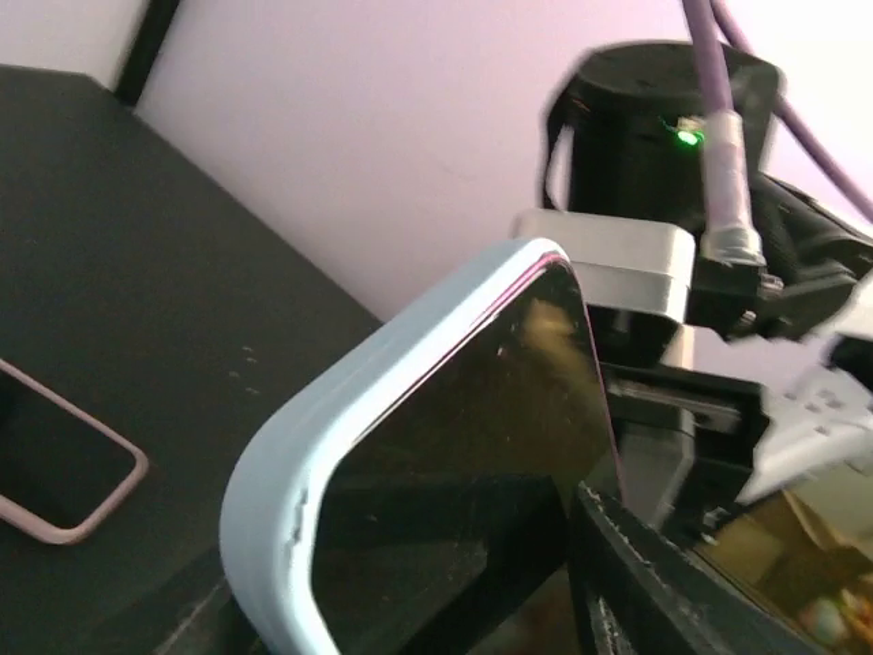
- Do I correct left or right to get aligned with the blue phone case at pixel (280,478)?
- Left.
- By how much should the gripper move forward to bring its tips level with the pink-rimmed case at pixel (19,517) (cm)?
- 14.5 centimeters.
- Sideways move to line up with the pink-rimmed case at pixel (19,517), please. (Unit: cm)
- 23.5 centimeters to the left.
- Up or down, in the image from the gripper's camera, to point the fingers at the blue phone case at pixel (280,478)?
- Up.
